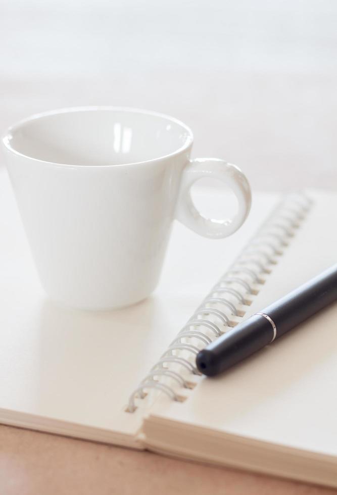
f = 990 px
The spot at pixel (161, 172) is at a depth of 38.2 cm.
Seen from the camera, the metal spiral binding located at (225, 300) lies at a depth of 39.6 cm.
Measured point to point, the cup interior located at (97, 136) and the silver band on pen located at (271, 323) are 12.4 cm apart.
The camera sees the cup interior located at (97, 136) at a depth of 43.5 cm.
